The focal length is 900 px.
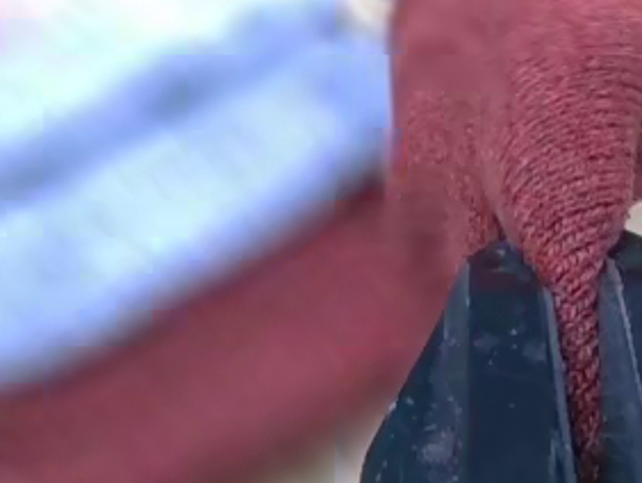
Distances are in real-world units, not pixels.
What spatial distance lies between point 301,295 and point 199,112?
85 millimetres

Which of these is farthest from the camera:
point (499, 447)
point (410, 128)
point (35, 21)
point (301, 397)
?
point (35, 21)

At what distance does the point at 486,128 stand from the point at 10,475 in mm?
181

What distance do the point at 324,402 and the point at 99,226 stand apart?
0.091 meters

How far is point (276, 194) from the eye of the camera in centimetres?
27.0

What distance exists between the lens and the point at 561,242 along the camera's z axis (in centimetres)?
8.3

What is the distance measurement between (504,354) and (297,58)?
258mm

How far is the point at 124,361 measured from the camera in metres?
0.255

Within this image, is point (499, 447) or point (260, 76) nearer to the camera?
point (499, 447)

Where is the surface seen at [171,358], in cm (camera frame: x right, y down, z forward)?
(-3.9, 3.1, 25.2)

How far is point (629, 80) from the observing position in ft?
0.287

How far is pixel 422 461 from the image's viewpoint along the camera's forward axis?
0.067 m

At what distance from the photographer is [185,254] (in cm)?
26.3

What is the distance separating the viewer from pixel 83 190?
0.291 metres

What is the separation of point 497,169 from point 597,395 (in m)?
0.027

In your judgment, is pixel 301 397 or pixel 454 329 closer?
pixel 454 329

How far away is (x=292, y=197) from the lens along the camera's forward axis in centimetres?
26.8

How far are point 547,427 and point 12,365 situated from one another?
0.214 metres

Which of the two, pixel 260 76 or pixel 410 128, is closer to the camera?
pixel 410 128

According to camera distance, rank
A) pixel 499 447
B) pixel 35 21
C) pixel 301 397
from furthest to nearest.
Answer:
pixel 35 21 > pixel 301 397 > pixel 499 447

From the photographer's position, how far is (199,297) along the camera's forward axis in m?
0.262

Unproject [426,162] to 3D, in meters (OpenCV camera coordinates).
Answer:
(0.015, -0.011, 0.125)

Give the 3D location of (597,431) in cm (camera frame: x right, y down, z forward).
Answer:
(2.4, 1.6, 7.5)
